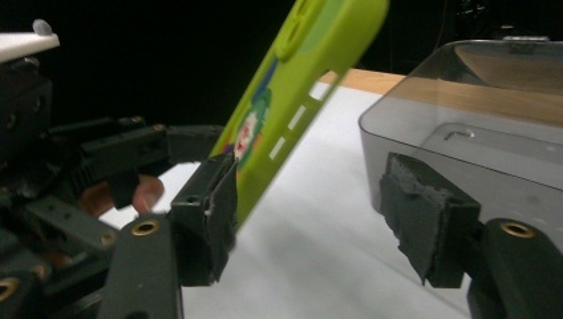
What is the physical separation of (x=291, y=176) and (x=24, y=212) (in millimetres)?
262

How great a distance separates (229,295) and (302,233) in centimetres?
8.8

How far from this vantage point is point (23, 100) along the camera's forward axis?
0.446ft

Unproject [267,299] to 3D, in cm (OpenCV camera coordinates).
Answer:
(-1.1, 11.8, 24.3)

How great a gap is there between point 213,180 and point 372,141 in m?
0.167

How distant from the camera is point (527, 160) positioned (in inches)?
10.72

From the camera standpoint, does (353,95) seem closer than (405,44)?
Yes

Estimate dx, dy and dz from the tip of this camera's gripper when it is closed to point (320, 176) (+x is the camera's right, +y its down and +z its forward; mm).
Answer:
(38, 11, 226)

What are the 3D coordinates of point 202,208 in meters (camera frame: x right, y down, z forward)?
(-0.018, 0.011, 0.067)

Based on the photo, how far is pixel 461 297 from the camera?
0.666 feet

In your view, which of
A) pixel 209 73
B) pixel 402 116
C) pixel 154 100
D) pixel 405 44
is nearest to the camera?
pixel 402 116

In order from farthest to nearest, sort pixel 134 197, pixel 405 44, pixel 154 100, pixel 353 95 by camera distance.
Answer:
pixel 405 44 > pixel 154 100 > pixel 353 95 > pixel 134 197

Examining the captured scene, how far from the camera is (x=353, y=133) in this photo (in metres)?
0.382

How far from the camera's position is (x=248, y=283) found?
25.9 cm

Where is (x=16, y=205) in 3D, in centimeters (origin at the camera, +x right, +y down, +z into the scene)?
(-11.2, 1.9, 12.2)

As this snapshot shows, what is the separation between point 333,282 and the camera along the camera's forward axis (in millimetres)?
238

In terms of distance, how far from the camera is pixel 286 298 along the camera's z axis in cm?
24.0

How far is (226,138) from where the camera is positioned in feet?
0.569

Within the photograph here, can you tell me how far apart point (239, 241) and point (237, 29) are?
901 millimetres

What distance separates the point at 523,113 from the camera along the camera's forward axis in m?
0.299

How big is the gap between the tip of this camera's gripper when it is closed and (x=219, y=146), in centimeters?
8.3

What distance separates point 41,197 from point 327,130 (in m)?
0.330

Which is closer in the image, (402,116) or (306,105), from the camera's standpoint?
(306,105)

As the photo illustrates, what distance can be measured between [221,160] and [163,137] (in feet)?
0.334

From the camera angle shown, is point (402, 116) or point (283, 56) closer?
point (283, 56)

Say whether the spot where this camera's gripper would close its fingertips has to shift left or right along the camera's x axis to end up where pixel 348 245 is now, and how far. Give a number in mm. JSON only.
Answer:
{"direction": "right", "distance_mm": 53}

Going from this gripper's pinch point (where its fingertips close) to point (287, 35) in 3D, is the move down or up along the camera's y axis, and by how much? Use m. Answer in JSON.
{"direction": "up", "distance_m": 0.057}
